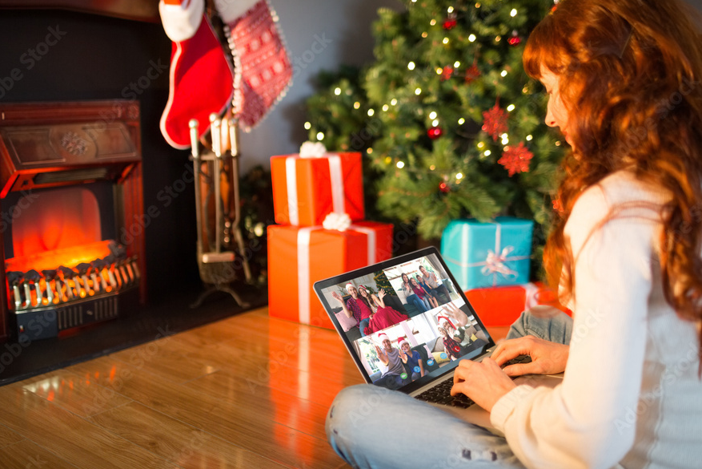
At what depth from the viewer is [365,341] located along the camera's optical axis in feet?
4.47

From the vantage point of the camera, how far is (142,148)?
9.92 feet

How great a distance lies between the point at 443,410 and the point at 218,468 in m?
0.79

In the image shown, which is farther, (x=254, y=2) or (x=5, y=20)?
(x=254, y=2)

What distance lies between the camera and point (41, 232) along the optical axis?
268cm

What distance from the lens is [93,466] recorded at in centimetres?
166

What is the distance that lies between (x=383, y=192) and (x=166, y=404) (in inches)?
57.0

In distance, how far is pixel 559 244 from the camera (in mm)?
914

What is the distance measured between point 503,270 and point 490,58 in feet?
2.85

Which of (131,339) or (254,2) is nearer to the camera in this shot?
(131,339)

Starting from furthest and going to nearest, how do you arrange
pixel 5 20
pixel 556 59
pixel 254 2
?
pixel 254 2 > pixel 5 20 > pixel 556 59

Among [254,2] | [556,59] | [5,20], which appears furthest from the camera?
[254,2]

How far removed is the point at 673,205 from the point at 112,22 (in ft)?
8.51

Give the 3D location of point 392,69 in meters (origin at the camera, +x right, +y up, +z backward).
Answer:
(0.19, 0.74, -3.06)

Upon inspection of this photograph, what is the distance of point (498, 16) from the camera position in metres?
2.75

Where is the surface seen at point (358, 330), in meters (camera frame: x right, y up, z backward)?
(0.01, -0.19, -1.37)

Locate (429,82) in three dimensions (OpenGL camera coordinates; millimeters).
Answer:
(330, 640, -2871)

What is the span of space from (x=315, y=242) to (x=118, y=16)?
1.19 metres

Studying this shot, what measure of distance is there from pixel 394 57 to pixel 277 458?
194cm

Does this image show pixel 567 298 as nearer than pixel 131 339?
Yes

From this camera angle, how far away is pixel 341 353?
2506 millimetres

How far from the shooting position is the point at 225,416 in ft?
6.43

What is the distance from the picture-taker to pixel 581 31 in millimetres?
912
